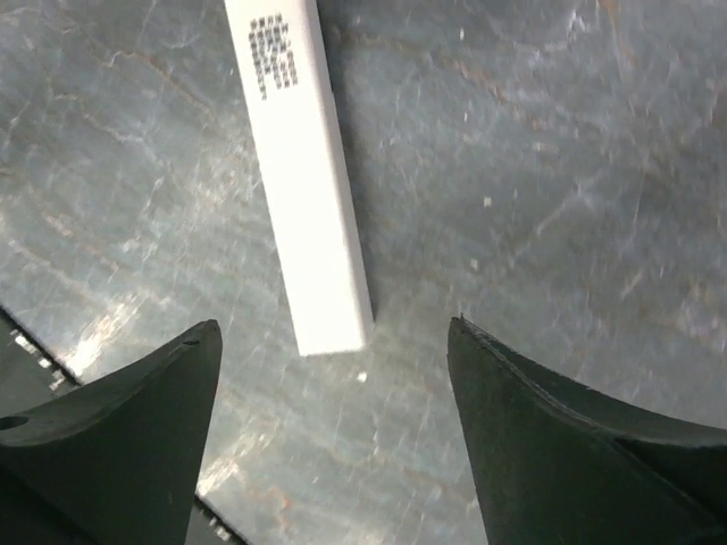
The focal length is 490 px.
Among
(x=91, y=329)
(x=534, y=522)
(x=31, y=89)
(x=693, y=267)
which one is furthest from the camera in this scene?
(x=91, y=329)

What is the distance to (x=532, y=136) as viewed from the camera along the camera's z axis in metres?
0.189

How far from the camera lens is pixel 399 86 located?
0.628 ft

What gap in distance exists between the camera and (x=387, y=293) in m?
0.216

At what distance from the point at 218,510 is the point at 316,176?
200 millimetres

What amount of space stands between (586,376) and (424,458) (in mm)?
83

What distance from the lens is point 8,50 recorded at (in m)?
0.212

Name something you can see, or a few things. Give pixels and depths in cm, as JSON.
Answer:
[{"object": "remote control", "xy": [309, 204], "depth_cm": 18.6}]

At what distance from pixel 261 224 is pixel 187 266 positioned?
4.4cm

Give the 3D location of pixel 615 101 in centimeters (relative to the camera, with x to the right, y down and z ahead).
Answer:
(9.1, -6.2, 18.2)

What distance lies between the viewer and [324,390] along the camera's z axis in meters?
0.236

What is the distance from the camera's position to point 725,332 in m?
0.199

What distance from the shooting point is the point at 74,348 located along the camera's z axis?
0.831 ft

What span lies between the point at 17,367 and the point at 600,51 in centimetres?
31.8

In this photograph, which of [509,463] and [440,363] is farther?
[440,363]

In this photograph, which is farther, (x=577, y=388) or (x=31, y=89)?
(x=31, y=89)

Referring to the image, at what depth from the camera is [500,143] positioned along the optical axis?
19.2 cm

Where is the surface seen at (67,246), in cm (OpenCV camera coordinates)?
(-14.8, -1.3, 23.6)
